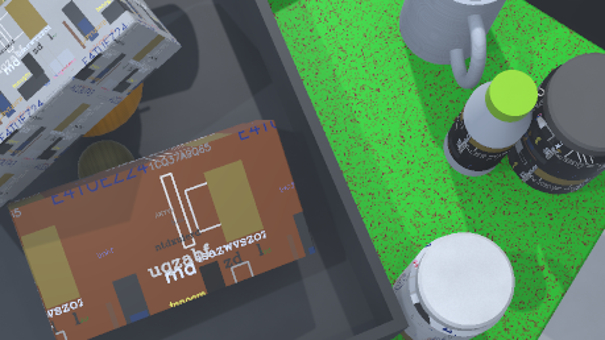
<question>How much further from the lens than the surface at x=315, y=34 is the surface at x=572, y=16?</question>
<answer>Roughly 31.1 centimeters.</answer>
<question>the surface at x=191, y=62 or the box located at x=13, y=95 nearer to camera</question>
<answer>The box located at x=13, y=95.</answer>
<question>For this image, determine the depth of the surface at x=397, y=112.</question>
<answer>Roughly 78.8 centimeters.</answer>
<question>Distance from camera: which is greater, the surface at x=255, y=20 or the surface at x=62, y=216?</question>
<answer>The surface at x=255, y=20.</answer>
